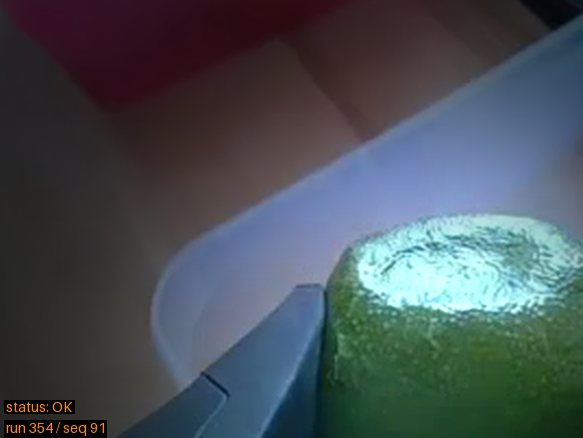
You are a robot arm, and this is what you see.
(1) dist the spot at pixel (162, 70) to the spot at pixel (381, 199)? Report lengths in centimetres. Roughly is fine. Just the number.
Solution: 13
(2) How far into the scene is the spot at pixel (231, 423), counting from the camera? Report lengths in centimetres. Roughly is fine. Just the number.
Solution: 7
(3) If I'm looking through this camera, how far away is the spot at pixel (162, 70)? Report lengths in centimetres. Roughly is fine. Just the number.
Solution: 29
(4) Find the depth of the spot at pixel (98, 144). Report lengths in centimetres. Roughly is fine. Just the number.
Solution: 29
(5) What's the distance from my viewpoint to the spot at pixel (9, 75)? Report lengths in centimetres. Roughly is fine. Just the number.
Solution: 32
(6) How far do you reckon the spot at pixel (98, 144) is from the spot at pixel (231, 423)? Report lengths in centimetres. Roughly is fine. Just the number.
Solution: 24
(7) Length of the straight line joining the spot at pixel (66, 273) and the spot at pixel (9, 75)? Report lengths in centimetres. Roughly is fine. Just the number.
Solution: 10
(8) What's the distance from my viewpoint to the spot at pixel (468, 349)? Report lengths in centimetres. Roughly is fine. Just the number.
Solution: 9
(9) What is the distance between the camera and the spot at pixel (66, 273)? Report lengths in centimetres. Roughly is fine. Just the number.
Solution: 26
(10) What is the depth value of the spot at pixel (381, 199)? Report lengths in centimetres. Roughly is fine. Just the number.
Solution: 20
